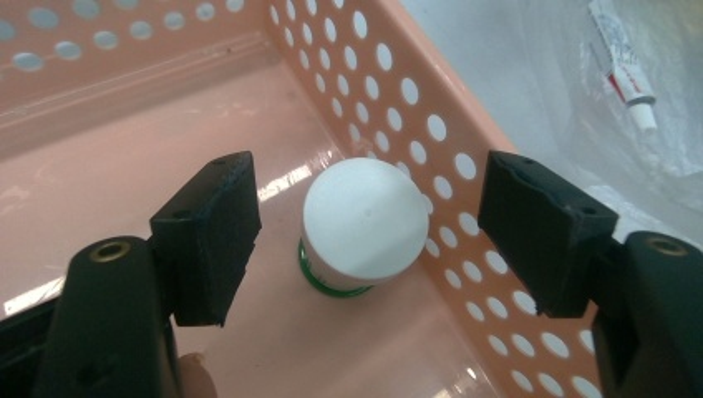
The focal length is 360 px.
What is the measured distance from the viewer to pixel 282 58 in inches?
7.50

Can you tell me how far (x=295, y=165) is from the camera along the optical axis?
0.569 ft

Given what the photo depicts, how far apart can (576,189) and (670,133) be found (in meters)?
0.210

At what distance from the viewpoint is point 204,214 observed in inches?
2.75

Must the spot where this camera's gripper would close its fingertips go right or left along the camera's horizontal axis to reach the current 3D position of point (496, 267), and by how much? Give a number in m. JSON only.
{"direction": "right", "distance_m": 0.043}

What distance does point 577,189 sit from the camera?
0.076 metres

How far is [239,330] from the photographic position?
145mm

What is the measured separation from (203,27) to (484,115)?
0.145 m

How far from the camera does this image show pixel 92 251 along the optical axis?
0.221 ft

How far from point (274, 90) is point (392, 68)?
0.086 metres

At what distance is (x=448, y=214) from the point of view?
129 millimetres

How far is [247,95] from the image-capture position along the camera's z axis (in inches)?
7.18

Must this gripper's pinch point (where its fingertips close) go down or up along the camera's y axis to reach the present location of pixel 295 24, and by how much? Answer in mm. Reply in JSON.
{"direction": "up", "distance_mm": 75}

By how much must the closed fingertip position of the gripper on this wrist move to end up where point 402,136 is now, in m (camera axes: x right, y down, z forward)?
(0.014, -0.018, 0.024)

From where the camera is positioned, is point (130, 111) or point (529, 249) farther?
point (130, 111)

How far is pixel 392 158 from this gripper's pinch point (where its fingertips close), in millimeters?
40

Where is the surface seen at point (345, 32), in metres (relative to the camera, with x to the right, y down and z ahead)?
(-0.002, -0.062, 0.132)

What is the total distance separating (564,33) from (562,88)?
0.044 m

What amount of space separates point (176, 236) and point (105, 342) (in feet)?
0.075

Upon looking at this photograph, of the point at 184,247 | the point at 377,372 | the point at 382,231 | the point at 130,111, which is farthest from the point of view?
the point at 130,111

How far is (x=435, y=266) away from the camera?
0.505 ft

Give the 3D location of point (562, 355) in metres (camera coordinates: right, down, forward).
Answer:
(0.065, 0.048, 0.111)

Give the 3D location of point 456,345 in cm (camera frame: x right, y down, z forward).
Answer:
(4.6, 6.4, 15.6)

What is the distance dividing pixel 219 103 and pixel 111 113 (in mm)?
49

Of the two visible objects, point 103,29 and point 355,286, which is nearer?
point 355,286

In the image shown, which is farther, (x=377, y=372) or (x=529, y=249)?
(x=377, y=372)

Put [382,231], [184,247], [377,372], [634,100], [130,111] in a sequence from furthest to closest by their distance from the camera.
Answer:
[634,100] → [130,111] → [377,372] → [382,231] → [184,247]
